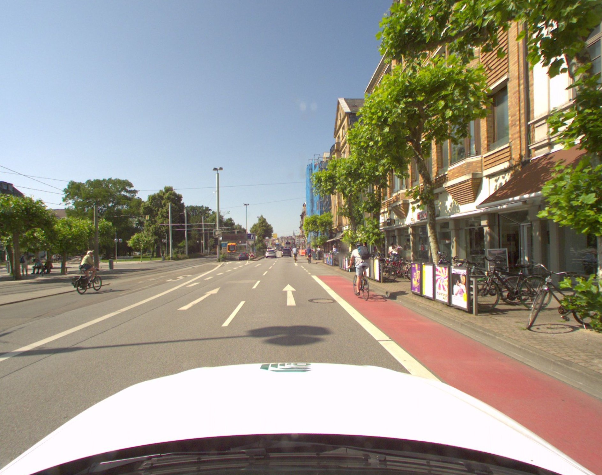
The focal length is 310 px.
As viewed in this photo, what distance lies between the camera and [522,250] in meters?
12.7

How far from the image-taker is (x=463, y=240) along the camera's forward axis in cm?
1568

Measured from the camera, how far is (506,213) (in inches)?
515

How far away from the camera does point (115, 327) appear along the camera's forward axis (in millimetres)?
6506

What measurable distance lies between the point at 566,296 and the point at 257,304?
6.58 metres

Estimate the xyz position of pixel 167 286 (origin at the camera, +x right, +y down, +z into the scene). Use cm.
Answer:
(-660, 238, 1473)

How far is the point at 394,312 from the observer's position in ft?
25.3

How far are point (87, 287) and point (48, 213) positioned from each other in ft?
41.6

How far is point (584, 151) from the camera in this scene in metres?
5.49

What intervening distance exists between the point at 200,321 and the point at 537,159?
11.2m

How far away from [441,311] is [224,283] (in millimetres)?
10305

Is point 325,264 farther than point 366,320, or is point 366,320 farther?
point 325,264

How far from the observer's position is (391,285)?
12203 millimetres

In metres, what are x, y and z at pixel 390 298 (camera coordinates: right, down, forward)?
(2.80, 1.93, 10.03)

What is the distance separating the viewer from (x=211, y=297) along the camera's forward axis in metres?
10.3

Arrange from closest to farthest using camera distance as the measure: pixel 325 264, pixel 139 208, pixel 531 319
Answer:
pixel 531 319 < pixel 325 264 < pixel 139 208

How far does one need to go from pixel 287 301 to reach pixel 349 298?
82.5 inches

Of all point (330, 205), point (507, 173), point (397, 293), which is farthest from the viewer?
point (330, 205)

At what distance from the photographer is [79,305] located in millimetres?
9669

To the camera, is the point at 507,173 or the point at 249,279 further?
the point at 249,279

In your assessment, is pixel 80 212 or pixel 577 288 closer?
pixel 577 288

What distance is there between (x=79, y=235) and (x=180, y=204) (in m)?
43.9

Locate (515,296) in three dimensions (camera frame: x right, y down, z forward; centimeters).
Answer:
(458, 126, 694)
